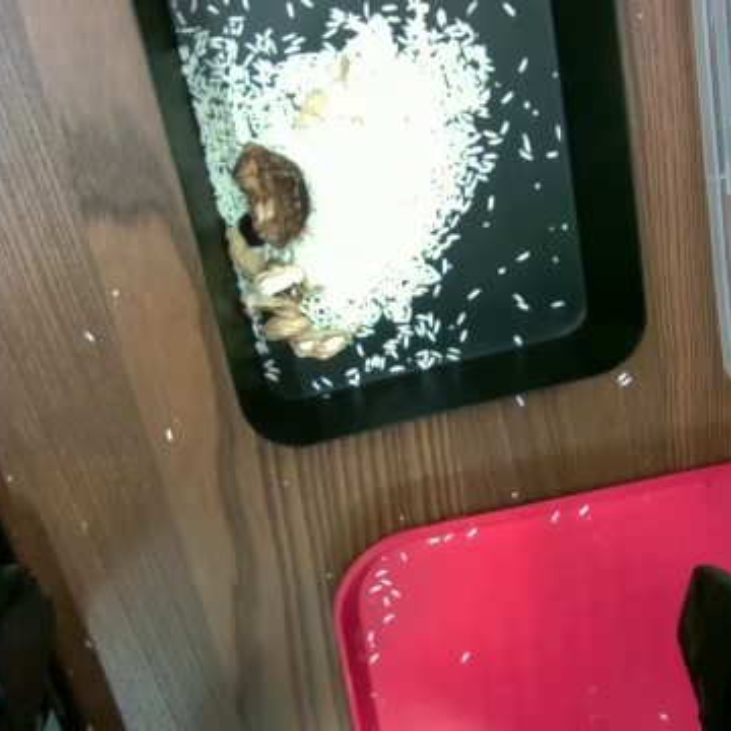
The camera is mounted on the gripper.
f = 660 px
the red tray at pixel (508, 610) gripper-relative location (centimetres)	right 8.2, then down 22.1, then forward 20.9
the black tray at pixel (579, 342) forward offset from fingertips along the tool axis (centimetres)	23.9
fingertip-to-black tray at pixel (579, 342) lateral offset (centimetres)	right 10.9
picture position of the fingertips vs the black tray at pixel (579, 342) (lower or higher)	lower
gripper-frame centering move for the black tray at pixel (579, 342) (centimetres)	right 10.9, then down 6.5
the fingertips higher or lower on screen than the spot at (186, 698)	higher
